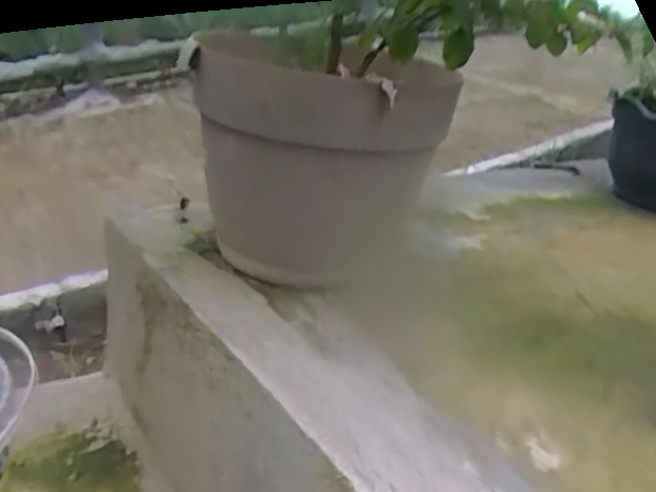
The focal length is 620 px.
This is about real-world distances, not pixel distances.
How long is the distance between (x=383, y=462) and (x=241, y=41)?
0.375 meters

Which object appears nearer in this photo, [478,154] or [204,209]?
[204,209]

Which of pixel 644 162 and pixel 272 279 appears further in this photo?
pixel 644 162

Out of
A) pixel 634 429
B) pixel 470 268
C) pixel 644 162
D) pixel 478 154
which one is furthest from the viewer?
pixel 478 154

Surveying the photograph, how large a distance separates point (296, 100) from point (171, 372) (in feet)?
0.978

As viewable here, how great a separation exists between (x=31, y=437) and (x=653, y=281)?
0.744 metres

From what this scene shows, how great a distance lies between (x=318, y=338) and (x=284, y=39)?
27.4 cm

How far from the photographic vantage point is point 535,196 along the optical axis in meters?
0.980

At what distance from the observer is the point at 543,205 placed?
954 millimetres

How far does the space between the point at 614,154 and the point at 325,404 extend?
2.610 ft

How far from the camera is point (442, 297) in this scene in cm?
63.2

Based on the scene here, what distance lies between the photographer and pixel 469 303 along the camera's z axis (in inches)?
24.70

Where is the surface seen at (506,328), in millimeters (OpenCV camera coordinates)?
(172, 80, 593)

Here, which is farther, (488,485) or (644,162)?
(644,162)

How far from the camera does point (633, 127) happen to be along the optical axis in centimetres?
96.6

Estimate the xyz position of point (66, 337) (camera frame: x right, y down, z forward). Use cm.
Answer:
(-72.8, 25.4, 170.9)

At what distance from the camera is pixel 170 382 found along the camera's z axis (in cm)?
61.3

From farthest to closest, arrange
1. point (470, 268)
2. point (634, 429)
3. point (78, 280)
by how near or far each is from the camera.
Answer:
point (78, 280) > point (470, 268) > point (634, 429)

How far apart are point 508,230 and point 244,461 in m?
0.492

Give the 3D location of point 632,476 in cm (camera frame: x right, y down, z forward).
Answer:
(21.4, 16.3, 43.4)

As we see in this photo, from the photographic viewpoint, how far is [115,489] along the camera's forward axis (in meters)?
0.647

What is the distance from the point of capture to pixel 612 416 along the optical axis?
1.614 feet

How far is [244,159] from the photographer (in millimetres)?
569
